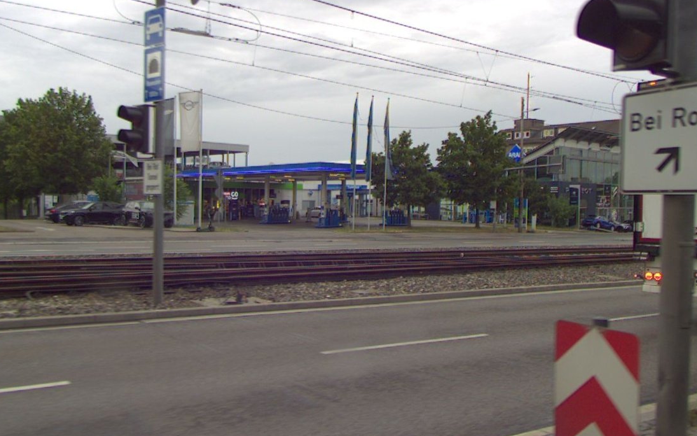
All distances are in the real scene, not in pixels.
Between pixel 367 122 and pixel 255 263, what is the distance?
113 ft

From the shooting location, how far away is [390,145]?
2132 inches

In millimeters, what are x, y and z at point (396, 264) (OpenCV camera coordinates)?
(1328, 1258, 17864)

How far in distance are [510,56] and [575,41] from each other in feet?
1.42

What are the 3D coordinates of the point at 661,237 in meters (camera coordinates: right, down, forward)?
(4.98, 0.30, 10.53)

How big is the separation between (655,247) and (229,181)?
233 feet

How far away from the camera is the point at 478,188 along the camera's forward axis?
2246 inches

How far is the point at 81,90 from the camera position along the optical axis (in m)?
55.9

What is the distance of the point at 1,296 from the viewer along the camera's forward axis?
9910mm

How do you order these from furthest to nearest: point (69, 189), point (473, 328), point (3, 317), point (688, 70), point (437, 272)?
point (69, 189) → point (437, 272) → point (688, 70) → point (473, 328) → point (3, 317)

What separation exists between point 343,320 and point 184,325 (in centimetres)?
250

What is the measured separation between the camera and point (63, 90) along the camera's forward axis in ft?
180

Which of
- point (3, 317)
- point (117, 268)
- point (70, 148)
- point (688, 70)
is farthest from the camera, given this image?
point (70, 148)

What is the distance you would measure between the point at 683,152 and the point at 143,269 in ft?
39.1

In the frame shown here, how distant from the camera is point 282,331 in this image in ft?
27.9

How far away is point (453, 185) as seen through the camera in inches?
2294

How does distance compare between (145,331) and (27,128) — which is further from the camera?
(27,128)

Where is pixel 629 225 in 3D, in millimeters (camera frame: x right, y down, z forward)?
(4710, 112, 11027)

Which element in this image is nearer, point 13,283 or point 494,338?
point 494,338

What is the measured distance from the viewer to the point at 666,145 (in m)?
3.78

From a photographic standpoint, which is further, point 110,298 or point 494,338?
point 110,298

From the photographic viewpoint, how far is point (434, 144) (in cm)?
6009

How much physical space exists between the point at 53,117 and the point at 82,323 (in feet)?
166
